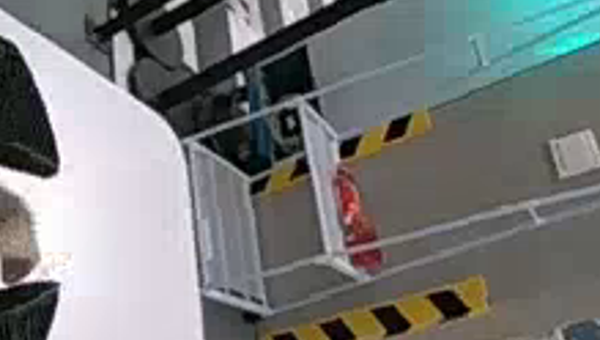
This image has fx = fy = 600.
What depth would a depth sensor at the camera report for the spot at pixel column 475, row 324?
201cm
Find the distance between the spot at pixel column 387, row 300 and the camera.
190cm
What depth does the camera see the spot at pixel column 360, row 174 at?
213cm
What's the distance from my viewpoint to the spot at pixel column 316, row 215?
213cm
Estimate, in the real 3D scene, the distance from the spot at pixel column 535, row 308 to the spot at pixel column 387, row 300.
48cm
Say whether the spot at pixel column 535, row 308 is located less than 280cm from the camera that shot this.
yes
